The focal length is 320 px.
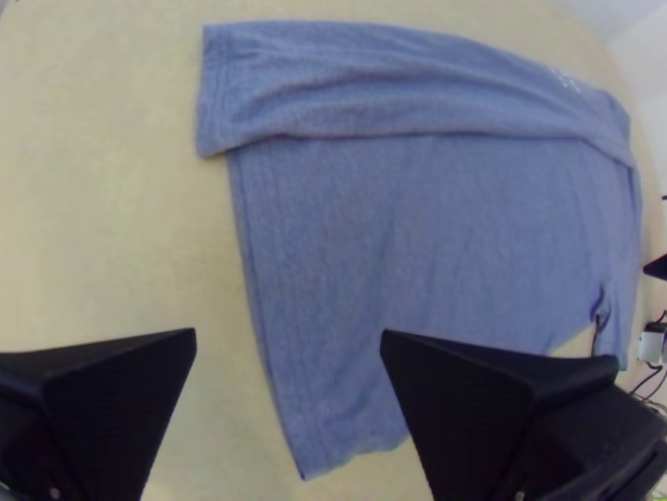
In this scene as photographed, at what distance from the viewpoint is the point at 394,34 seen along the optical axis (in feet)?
0.782

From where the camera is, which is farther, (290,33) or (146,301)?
(290,33)

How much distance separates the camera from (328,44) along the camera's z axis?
220mm

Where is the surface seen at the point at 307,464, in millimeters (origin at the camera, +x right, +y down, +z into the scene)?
(-14, 160, 201)

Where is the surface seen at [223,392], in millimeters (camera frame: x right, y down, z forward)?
(-71, 96, 190)

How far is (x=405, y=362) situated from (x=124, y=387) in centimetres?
8.0

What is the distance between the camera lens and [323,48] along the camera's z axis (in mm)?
218

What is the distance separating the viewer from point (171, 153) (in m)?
0.192

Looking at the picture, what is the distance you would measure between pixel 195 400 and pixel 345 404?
0.343 ft

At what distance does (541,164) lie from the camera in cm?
28.8

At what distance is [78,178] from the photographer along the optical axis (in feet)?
0.563

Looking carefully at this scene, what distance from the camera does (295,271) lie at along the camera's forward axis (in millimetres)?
207

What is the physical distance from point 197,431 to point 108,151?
21.1 centimetres

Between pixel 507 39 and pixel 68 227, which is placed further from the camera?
pixel 507 39

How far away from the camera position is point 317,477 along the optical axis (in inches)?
7.96

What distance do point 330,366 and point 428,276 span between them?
99 mm

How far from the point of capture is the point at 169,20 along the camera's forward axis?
0.198 m

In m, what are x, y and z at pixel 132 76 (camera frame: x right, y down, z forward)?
(-0.152, -0.140, 0.187)

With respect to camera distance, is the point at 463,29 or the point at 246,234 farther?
the point at 463,29

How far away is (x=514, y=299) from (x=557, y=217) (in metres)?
0.116

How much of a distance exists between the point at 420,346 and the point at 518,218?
0.245 m
